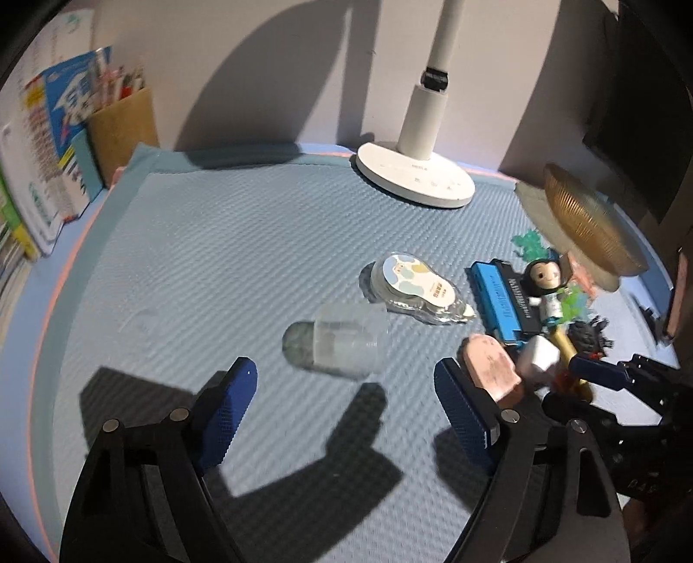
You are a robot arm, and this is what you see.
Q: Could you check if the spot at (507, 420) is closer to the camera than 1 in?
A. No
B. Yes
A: A
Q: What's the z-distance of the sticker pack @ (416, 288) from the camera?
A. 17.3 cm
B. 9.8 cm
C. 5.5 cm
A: A
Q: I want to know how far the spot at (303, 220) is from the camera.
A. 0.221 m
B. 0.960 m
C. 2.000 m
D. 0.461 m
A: A
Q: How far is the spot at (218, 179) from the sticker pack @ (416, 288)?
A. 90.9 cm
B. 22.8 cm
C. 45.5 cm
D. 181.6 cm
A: B
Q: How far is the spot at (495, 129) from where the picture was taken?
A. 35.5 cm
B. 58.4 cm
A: A
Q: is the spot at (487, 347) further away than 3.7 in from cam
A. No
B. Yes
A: B
